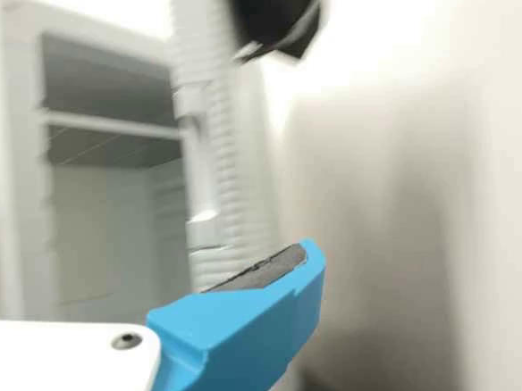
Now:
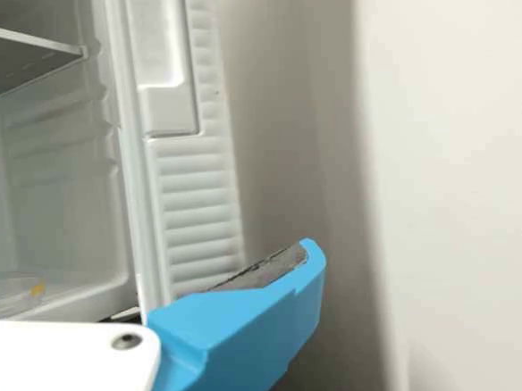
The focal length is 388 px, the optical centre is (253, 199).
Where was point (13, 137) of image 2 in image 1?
[161, 200]
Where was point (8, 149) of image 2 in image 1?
[156, 208]
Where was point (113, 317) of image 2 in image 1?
hidden
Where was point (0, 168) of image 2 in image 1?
[149, 223]
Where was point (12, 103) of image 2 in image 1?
[161, 174]
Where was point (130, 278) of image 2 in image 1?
hidden
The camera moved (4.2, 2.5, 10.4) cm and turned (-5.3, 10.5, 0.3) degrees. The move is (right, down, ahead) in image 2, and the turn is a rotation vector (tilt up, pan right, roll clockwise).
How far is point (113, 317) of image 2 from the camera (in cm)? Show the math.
Same point in image 1: hidden, so can't triangulate
Depth ≈ 41.9 cm
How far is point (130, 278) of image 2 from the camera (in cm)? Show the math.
Same point in image 1: hidden, so can't triangulate
Depth ≈ 43.7 cm
